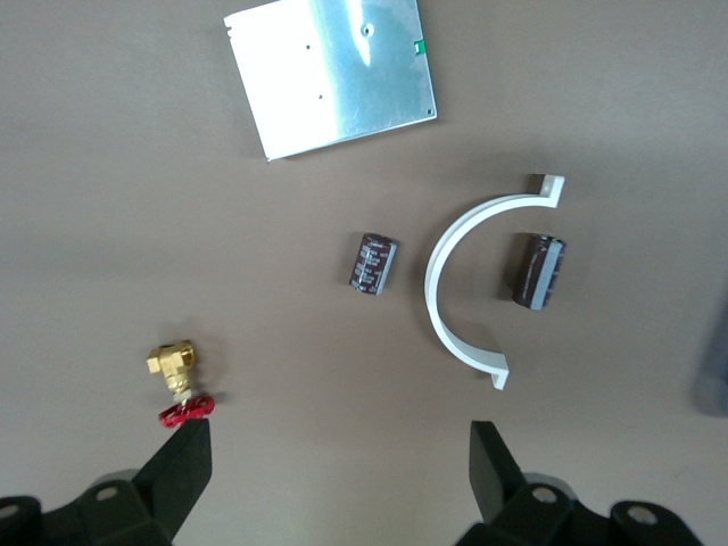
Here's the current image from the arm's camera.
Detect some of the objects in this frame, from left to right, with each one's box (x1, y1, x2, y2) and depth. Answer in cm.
- brass valve: [147, 340, 196, 404]; 40.7 cm
- silver metal plate: [224, 0, 437, 159]; 31.0 cm
- black cylindrical capacitor: [349, 233, 397, 295]; 36.5 cm
- white curved plastic handle: [424, 175, 565, 390]; 41.1 cm
- black cylindrical capacitor: [513, 234, 565, 311]; 36.6 cm

